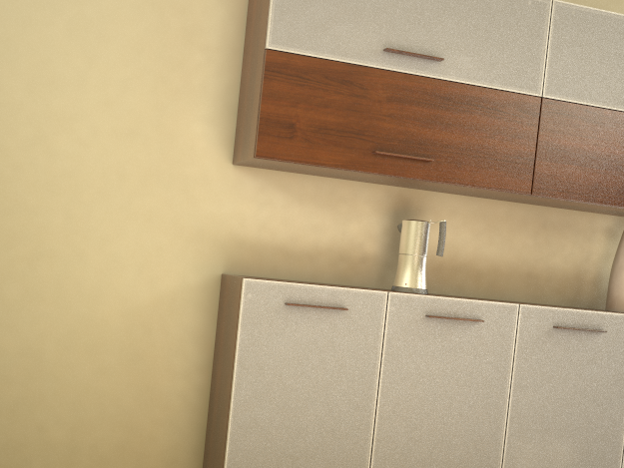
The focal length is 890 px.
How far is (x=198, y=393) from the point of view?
3.51m

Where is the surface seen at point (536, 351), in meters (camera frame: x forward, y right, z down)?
(3.62, 0.92, 0.48)

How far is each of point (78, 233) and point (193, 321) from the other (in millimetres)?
566

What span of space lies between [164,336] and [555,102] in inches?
72.0

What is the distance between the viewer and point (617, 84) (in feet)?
12.3

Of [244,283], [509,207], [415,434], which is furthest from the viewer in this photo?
[509,207]

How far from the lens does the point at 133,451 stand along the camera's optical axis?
3421mm

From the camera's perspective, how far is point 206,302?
3519 mm

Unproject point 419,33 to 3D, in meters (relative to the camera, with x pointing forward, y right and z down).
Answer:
(3.45, 0.41, -0.76)

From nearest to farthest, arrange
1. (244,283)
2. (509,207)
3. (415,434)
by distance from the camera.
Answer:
(244,283), (415,434), (509,207)

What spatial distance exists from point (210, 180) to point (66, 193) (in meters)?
0.56

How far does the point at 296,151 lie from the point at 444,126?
616mm

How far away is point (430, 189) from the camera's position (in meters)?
3.75

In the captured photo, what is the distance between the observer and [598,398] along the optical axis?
3.72m

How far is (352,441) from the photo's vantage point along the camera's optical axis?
3.36 metres

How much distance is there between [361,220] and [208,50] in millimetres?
932

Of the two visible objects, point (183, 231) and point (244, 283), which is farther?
point (183, 231)

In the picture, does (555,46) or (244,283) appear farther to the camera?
(555,46)

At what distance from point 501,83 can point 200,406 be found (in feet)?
5.76

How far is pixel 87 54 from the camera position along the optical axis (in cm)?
337

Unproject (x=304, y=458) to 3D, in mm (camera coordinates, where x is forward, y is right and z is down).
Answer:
(3291, -30, 846)

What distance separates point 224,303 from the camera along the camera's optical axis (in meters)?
3.45
